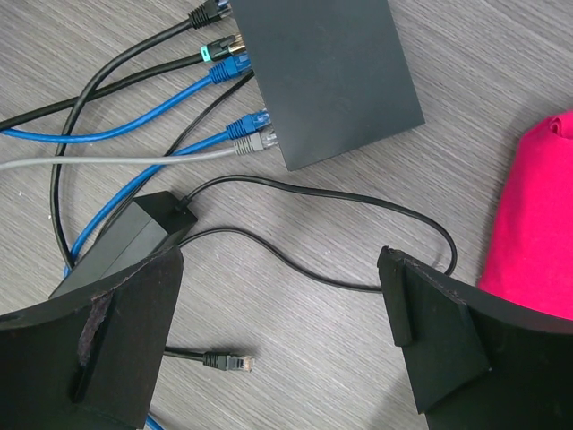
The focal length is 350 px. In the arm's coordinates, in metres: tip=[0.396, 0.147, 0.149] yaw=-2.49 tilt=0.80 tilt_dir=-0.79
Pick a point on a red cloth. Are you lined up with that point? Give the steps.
Red cloth: at (528, 272)
Spot straight below the gripper: (305, 224)
Error right in the picture ≈ 0.154 m
Error up in the picture ≈ -0.026 m
Picture right, in the arm's axes = (cos(yaw), sin(yaw)) = (cos(-2.49), sin(-2.49)) = (-0.795, -0.606)
Picture up, in the arm's axes = (-sin(yaw), cos(yaw)) = (0.606, -0.795)
Move = error right × picture right + error up × picture up = 0.154 × (-0.795, -0.606) + (-0.026) × (0.606, -0.795) = (-0.138, -0.073) m
New position = tip + move = (0.396, 0.147) + (-0.138, -0.073) = (0.258, 0.074) m
Distance to move = √((-0.138)² + (-0.073)²) = 0.156 m
Lined up (within 0.02 m)? 0.156 ≥ 0.02, so no
